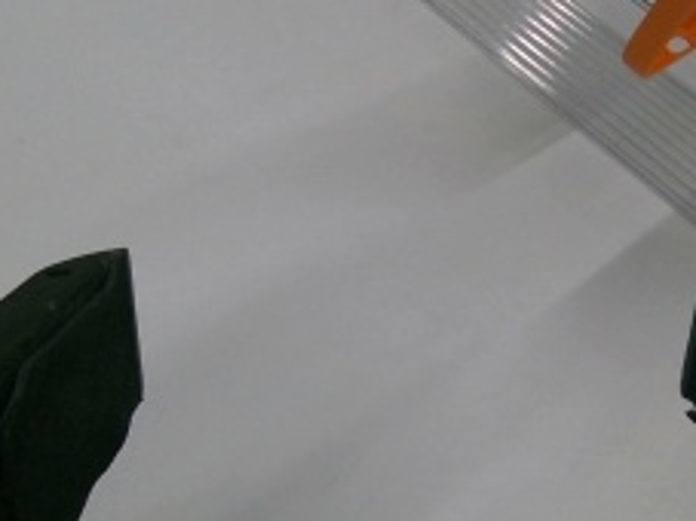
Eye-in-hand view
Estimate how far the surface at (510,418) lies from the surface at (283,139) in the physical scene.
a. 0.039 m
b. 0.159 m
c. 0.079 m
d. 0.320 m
b. 0.159 m
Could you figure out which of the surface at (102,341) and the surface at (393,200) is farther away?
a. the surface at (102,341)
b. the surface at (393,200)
b. the surface at (393,200)
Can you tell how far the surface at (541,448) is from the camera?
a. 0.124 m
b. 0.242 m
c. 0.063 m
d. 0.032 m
b. 0.242 m
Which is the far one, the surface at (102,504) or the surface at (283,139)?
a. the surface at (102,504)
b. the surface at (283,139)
b. the surface at (283,139)
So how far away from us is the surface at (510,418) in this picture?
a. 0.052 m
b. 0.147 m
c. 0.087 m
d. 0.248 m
d. 0.248 m
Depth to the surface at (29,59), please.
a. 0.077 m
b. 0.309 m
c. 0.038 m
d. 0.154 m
b. 0.309 m
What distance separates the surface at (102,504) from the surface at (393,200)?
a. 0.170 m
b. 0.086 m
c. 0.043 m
a. 0.170 m
